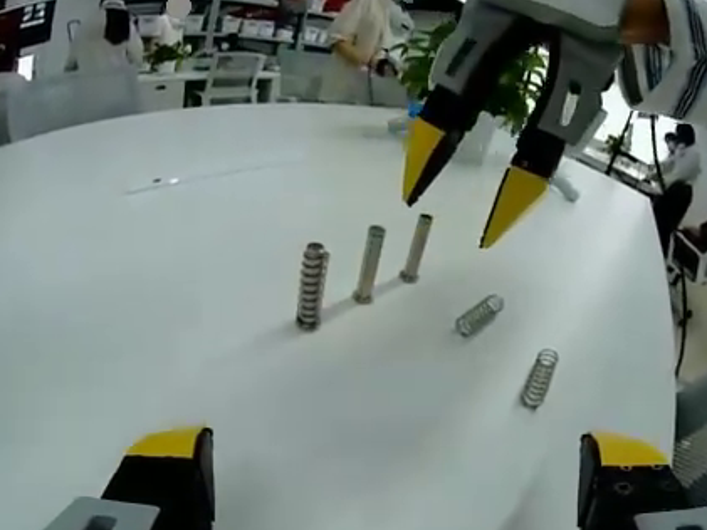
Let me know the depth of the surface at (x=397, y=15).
The distance between the lens and the surface at (x=397, y=15) is 132.6 cm.
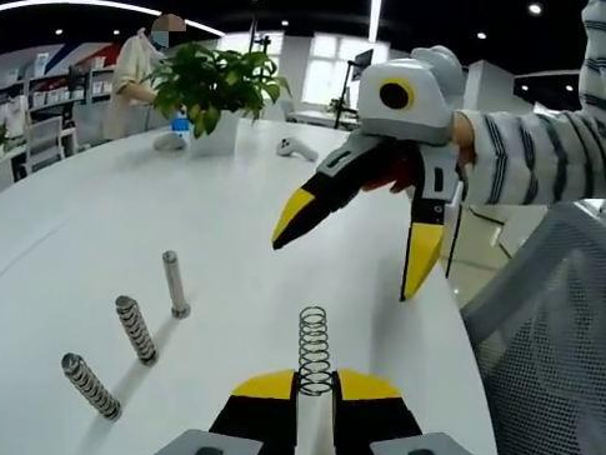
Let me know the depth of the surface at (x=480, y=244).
The distance between the lens and the surface at (x=480, y=244) is 234.0 cm.
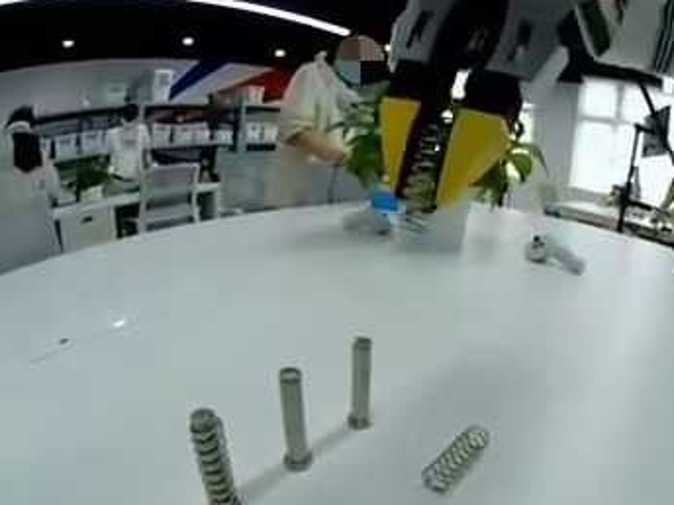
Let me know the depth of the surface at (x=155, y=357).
The distance between the lens and the surface at (x=155, y=357) is 34.7 cm.
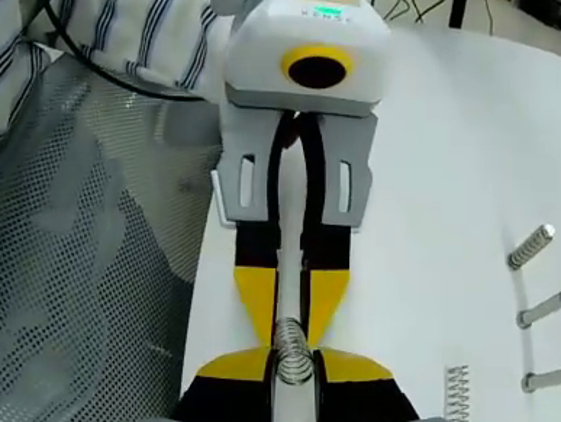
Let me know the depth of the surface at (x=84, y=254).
The distance between the lens and the surface at (x=84, y=254) is 19.3 cm.
